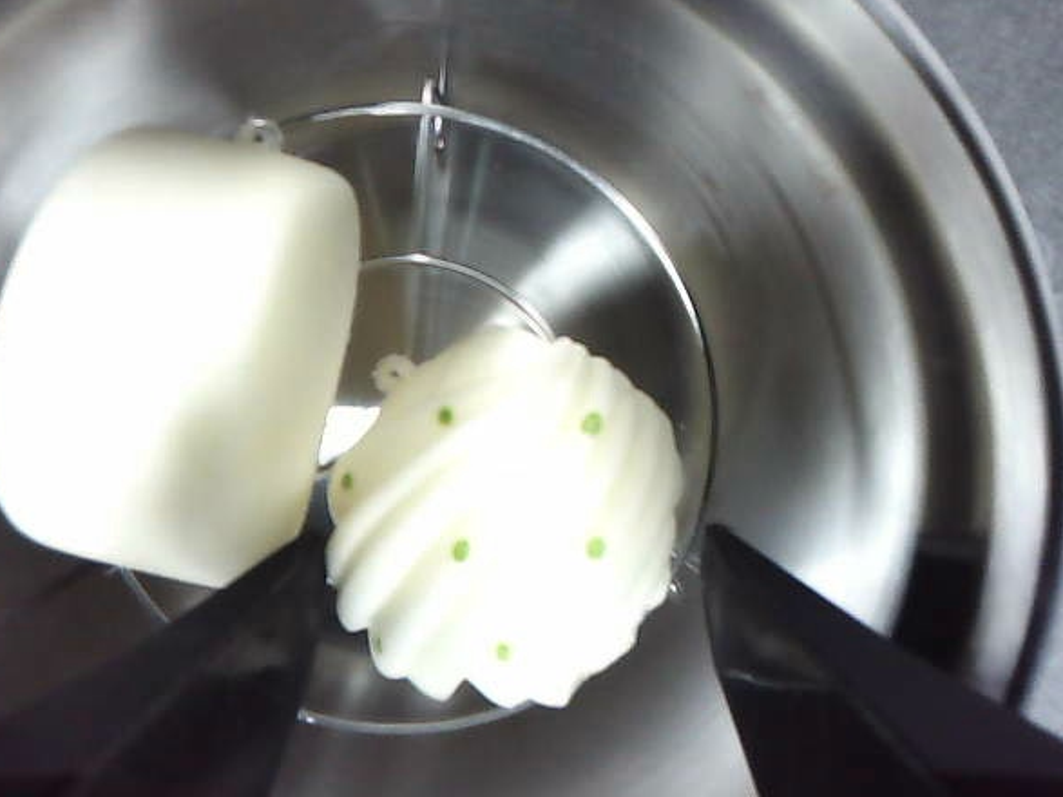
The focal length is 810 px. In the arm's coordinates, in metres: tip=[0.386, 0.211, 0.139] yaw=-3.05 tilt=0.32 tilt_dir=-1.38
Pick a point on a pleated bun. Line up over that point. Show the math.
Pleated bun: pixel (507, 562)
Spot straight below the gripper: (518, 555)
Error right in the picture ≈ -0.001 m
Error up in the picture ≈ 0.004 m
Picture right, in the arm's axes = (cos(yaw), sin(yaw)) = (cos(-3.05), sin(-3.05)) = (-0.996, -0.091)
Picture up, in the arm's axes = (-sin(yaw), cos(yaw)) = (0.091, -0.996)
Move = error right × picture right + error up × picture up = -0.001 × (-0.996, -0.091) + 0.004 × (0.091, -0.996) = (0.001, -0.004) m
New position = tip + move = (0.386, 0.211) + (0.001, -0.004) = (0.387, 0.207) m
Distance to move = √(0.001² + (-0.004)²) = 0.004 m
Lined up already (within 0.02 m)? 0.004 < 0.02, so yes
